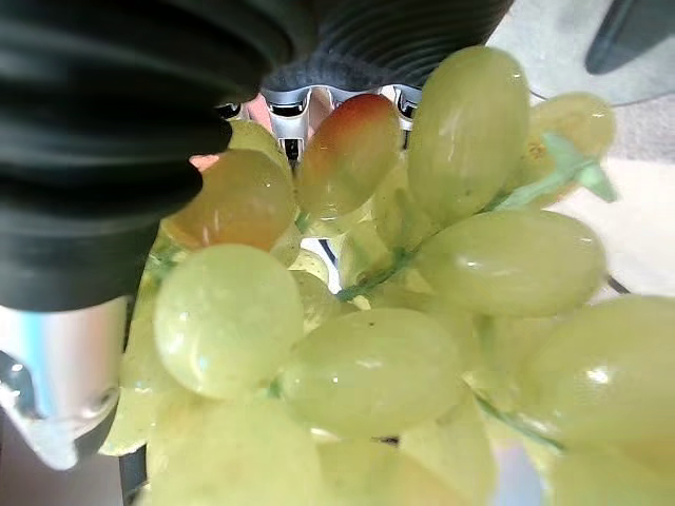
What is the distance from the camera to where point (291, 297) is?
0.220 ft

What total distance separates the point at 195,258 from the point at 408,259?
0.148 feet

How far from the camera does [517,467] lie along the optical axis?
0.064m

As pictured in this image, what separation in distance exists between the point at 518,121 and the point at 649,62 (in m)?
0.665

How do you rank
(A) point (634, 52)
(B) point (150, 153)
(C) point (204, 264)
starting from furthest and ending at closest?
(A) point (634, 52) → (C) point (204, 264) → (B) point (150, 153)

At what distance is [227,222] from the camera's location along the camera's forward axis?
0.068 m

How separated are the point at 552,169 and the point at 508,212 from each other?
0.064 ft

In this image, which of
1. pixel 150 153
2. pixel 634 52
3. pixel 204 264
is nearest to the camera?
pixel 150 153

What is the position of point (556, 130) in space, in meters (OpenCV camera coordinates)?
(0.053, -0.032, 0.076)

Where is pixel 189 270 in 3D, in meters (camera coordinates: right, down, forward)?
(-0.025, 0.000, 0.062)

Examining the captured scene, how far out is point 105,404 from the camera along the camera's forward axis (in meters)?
0.061

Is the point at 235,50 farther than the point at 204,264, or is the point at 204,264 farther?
the point at 204,264

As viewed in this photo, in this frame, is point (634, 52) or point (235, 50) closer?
point (235, 50)

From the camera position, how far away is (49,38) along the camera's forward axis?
0.032 m

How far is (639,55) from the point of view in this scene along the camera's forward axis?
1.593ft

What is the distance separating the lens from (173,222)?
0.066 m

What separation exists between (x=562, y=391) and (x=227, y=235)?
6.6 cm

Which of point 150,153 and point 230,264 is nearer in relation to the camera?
point 150,153

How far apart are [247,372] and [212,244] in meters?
0.026

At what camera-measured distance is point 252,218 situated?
0.070m

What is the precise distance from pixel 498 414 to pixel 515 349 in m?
0.012

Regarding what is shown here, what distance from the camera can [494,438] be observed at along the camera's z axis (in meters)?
0.062

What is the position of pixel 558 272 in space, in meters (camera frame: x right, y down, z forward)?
(0.041, 0.000, 0.058)
